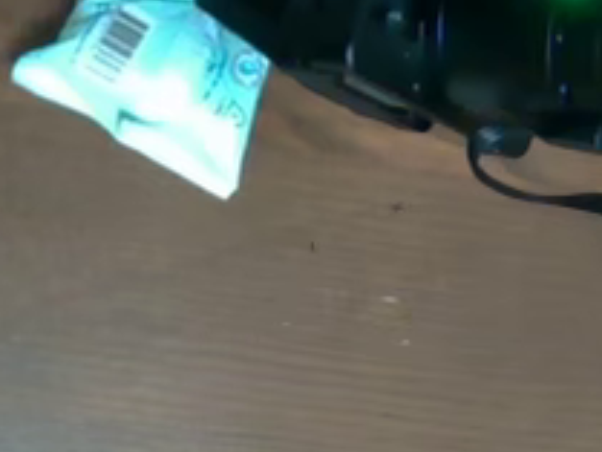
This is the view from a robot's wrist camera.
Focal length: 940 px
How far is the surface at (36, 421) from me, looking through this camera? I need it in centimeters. About 31.6 cm.
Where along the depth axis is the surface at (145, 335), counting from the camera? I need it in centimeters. About 33.5 cm.
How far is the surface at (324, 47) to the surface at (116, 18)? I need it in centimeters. About 9.7 cm.
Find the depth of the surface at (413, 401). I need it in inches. About 14.9 in.
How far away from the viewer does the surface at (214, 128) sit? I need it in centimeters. About 32.3 cm.
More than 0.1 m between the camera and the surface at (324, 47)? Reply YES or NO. YES.
